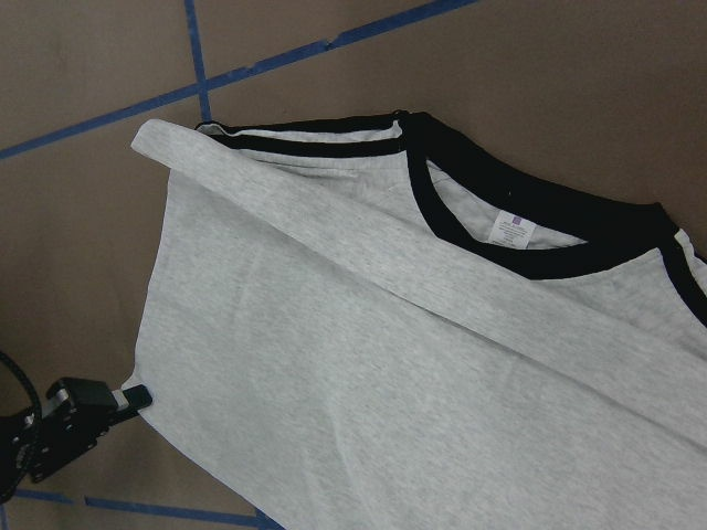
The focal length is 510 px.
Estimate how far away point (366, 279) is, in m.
0.395
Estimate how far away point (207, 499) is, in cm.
47.4
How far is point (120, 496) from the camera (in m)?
0.520
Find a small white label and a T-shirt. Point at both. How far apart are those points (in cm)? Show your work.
Small white label: at (512, 231), depth ≈ 34.9 cm
T-shirt: at (365, 367), depth ≈ 39.9 cm
Difference in the image plane ≈ 14.3 cm
Depth difference = 39.9 - 34.9 = 5.0 cm
Total distance = √(difference in the image plane² + depth difference²) = √(14.3² + 5.0²) = 15.1 cm
